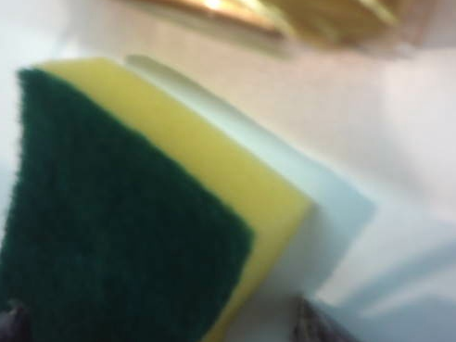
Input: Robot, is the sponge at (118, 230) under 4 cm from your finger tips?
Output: yes
